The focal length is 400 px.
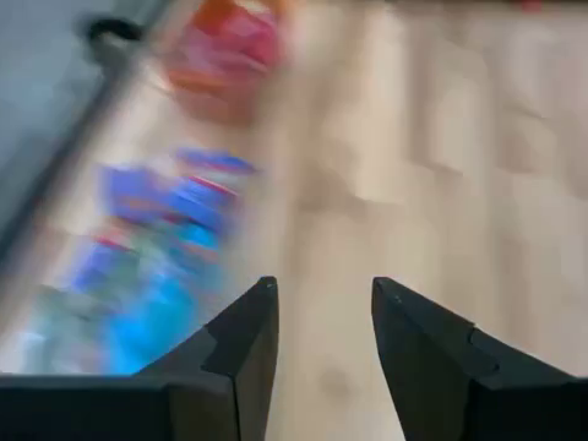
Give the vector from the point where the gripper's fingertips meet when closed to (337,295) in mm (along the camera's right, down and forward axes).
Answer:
(23, 36, 187)

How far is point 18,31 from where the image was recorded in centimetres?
214.8

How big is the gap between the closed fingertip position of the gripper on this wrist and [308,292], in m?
0.193

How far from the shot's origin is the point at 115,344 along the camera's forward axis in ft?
0.892

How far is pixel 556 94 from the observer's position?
0.396m

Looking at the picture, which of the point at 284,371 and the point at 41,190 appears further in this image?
the point at 41,190

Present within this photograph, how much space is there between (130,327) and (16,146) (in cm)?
178.4

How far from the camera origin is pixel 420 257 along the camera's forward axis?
309 mm

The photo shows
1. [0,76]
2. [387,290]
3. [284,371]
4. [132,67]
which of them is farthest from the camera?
[0,76]

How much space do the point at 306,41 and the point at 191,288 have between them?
1.102 ft

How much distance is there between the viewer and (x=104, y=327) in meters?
0.281

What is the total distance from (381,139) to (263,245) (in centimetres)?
15.6

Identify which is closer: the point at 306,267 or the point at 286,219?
the point at 306,267

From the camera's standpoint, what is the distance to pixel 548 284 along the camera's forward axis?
29.0 cm

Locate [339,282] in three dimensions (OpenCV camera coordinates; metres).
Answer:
(0.035, 0.047, 0.302)

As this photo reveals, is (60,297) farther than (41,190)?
No

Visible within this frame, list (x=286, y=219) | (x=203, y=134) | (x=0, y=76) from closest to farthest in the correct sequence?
1. (x=286, y=219)
2. (x=203, y=134)
3. (x=0, y=76)

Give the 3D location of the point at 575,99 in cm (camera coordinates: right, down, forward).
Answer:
(27.7, -11.9, 39.1)

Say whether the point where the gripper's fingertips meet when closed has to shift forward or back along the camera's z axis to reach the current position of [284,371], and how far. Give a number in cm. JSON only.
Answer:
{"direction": "forward", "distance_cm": 15.9}

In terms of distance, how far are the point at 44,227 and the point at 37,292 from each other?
6.4 cm

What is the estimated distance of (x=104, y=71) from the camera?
43.9cm

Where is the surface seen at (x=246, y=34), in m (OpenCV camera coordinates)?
(-0.048, -0.189, 0.404)

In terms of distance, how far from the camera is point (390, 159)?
1.197ft

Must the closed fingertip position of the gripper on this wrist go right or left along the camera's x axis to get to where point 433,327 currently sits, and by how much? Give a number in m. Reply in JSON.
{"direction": "right", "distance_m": 0.017}

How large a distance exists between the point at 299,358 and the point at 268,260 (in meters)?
0.080

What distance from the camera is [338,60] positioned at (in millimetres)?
449

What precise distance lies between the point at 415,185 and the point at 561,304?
14.0 cm
